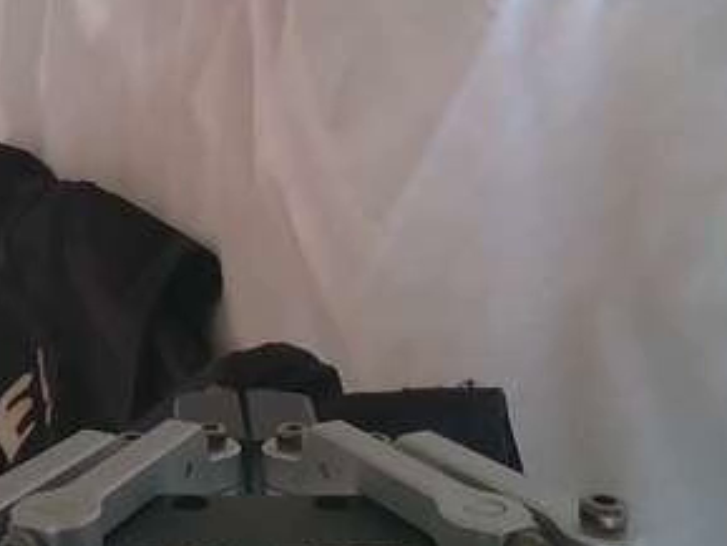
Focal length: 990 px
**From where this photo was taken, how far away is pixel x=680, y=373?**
29.1 centimetres

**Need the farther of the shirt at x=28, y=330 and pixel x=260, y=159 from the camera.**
the shirt at x=28, y=330

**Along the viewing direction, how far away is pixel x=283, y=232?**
42.9 centimetres

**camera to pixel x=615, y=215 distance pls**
31.6 centimetres

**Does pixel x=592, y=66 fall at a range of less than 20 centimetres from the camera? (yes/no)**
no

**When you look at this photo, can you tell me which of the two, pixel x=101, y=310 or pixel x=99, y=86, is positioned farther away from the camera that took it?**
pixel x=99, y=86

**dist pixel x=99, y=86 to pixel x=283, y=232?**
24.8 centimetres

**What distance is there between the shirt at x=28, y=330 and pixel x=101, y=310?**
11.7 centimetres

